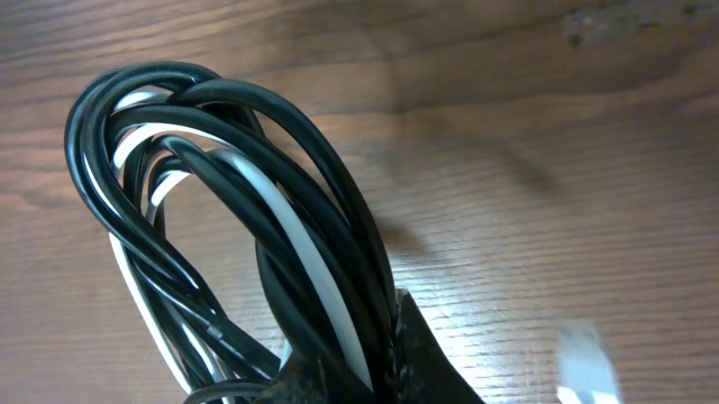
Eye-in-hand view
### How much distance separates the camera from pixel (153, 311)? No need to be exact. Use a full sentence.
The camera's distance to pixel (153, 311) comes out to 12cm.

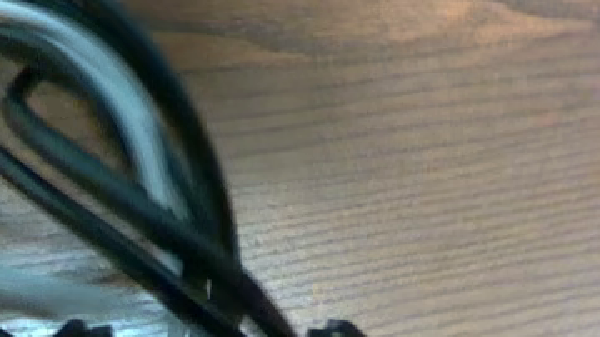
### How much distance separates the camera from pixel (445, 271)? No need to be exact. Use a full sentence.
The camera's distance to pixel (445, 271) comes out to 19cm.

